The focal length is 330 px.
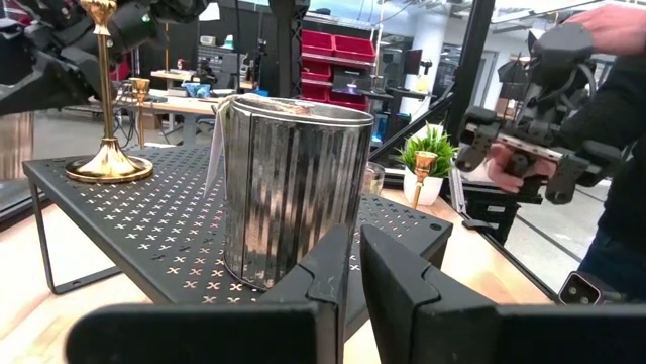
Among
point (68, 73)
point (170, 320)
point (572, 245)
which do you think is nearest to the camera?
point (170, 320)

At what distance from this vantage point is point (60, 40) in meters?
0.359

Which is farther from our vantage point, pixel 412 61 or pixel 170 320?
pixel 412 61

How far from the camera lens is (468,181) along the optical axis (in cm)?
84.0

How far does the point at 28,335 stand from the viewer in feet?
0.918

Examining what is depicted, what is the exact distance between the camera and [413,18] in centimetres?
393.7

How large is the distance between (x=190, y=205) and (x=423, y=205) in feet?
1.843

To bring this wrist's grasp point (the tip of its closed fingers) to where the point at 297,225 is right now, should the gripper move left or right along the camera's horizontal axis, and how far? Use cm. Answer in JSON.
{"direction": "left", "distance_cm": 2.3}

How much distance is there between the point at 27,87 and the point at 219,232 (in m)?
0.278

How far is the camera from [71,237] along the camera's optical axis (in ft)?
1.369

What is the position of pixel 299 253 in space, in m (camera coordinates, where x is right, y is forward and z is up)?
(-0.013, 0.157, -0.033)

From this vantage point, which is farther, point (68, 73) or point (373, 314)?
point (68, 73)

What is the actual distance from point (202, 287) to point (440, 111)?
2.463ft

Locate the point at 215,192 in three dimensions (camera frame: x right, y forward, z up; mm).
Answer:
(-94, 277, -6)

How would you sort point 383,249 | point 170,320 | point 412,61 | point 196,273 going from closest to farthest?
point 170,320
point 383,249
point 196,273
point 412,61

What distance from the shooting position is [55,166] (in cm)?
28.4

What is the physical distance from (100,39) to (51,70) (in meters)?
0.121

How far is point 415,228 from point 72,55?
0.378 m

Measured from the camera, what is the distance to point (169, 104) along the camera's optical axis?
2038mm

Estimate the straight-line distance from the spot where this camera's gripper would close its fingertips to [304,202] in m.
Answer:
0.044

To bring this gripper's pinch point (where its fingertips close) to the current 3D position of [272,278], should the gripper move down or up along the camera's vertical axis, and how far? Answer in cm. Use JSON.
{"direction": "down", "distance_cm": 2.8}

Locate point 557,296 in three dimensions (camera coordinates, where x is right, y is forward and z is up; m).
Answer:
(0.321, 0.447, -0.154)

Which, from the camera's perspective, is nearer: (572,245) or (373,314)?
(373,314)

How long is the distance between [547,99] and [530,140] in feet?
0.153

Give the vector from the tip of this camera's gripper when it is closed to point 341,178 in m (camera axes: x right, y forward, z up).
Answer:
(-0.003, 0.037, 0.022)

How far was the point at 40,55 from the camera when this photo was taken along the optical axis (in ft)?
1.082

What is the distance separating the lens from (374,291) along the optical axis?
8.5cm
